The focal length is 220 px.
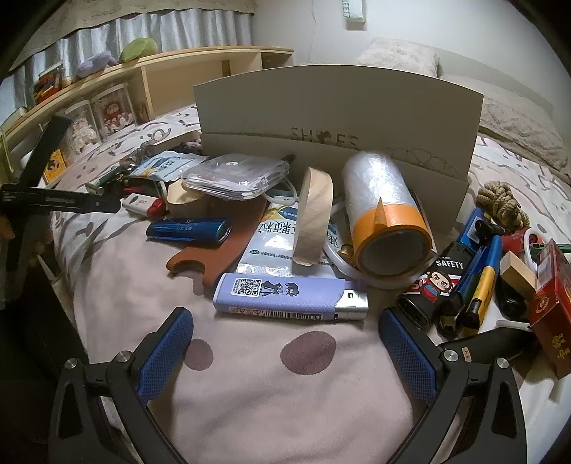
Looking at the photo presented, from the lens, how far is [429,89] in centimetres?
9.4

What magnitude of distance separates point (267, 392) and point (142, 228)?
0.582 feet

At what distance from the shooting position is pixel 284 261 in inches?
4.92

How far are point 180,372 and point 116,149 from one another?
644mm

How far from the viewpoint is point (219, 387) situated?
78 millimetres

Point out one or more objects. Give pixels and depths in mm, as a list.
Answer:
- lilac plastic lighter (291,296): 103 mm
- beige cardboard shoe box (339,117): 146 mm

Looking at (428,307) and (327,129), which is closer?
(428,307)

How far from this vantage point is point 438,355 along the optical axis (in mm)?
61

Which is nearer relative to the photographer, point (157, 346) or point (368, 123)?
point (157, 346)

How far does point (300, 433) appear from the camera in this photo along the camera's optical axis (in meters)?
0.062

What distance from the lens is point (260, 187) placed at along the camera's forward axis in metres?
0.150

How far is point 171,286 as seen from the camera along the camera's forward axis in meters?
0.123

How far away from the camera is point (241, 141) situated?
0.216m

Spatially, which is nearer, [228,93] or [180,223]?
[180,223]

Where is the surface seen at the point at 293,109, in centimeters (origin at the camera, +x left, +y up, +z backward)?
(-0.5, 11.7, -16.4)

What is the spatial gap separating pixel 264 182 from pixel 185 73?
1.208 m

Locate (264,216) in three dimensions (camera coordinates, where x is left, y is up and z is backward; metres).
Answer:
(0.017, 0.021, -0.157)

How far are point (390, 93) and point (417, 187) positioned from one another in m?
0.072
